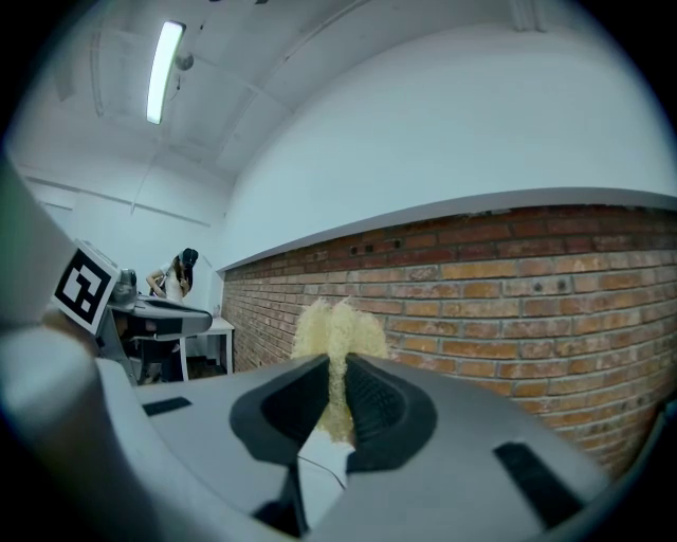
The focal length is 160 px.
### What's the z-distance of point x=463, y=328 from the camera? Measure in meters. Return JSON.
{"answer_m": 0.39}

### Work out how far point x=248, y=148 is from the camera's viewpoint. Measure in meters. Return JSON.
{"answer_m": 1.76}

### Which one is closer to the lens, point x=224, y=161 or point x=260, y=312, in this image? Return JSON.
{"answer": "point x=260, y=312"}

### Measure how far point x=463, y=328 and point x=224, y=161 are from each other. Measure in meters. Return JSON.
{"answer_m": 3.31}

